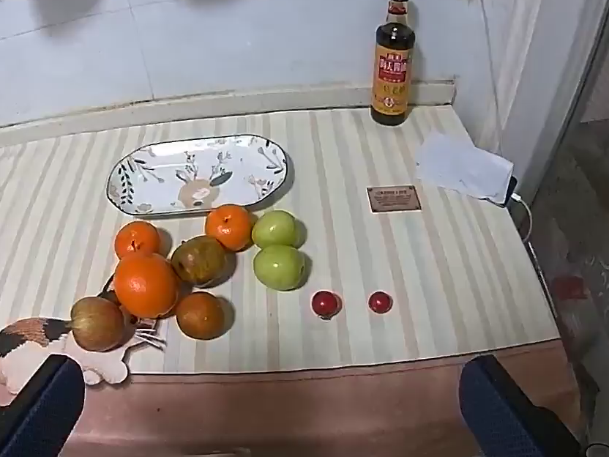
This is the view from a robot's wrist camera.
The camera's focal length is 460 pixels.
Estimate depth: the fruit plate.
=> 71.8 cm
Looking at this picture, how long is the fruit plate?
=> 28.9 cm
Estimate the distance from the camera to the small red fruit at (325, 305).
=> 54.1 cm
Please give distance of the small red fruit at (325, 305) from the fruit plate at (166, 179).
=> 34.0 cm
